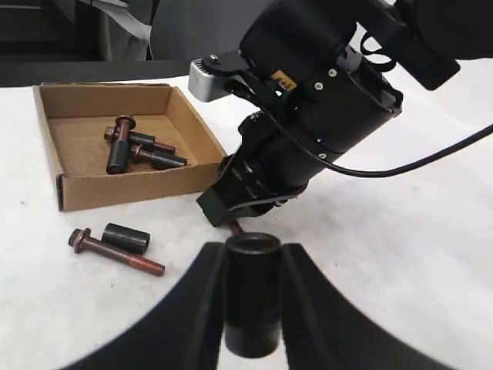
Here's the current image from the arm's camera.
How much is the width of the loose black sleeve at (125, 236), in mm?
Approximately 17 millimetres.
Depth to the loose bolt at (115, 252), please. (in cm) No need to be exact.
Somewhere near 29 centimetres.
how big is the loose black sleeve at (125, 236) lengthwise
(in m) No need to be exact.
I'd guess 0.04 metres.
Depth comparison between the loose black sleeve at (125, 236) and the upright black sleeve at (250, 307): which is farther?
That would be the loose black sleeve.
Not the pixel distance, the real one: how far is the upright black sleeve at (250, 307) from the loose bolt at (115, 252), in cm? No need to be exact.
They're about 22 centimetres apart.
